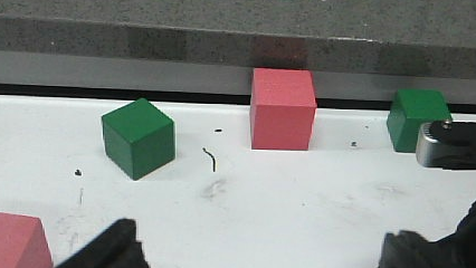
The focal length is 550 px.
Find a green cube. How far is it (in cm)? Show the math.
Pixel: (140, 143)
Edges: (122, 107), (156, 167)
Size in pixels = √((156 - 122)² + (167 - 107)²) = 69 px
Real size ≈ 6.5 cm
Distance = focal length × real size / size in pixels = 550 × 6.5 / 69 = 51.8 cm
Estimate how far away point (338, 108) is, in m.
0.631
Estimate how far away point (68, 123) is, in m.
0.563
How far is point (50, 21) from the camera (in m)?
0.532
